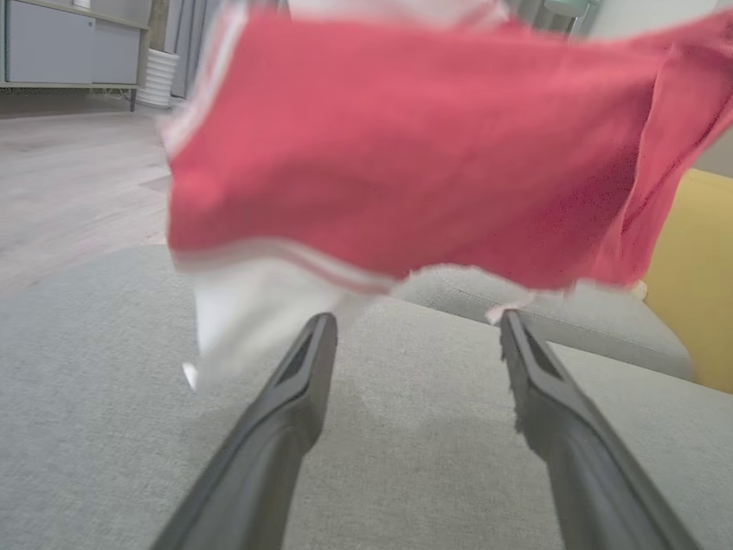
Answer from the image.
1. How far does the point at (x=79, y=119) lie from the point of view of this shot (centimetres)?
230.1 cm
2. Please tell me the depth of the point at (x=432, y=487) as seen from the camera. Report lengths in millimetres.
262 mm
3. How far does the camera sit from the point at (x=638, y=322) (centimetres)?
77.7 cm
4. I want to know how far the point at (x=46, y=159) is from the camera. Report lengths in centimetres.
166.6 cm
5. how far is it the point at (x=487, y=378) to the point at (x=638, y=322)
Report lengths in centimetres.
57.6 cm
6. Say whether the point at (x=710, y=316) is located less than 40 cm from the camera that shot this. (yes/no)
no
